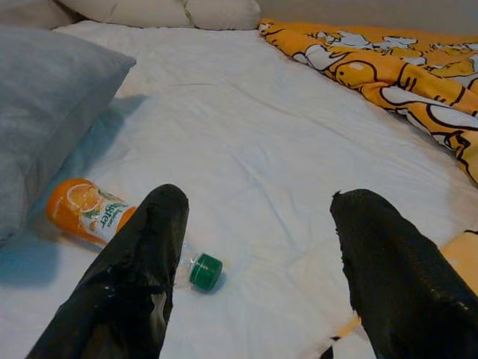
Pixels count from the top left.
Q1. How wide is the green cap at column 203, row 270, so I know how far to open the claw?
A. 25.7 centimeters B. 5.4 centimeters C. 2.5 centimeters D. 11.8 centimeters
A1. C.

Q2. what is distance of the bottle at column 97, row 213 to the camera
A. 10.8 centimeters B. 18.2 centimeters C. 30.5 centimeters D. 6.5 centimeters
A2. C.

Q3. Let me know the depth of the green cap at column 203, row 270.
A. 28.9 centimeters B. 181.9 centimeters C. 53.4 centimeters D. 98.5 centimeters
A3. A.

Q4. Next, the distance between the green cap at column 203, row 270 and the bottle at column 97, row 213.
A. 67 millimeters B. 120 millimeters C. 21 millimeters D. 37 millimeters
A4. B.

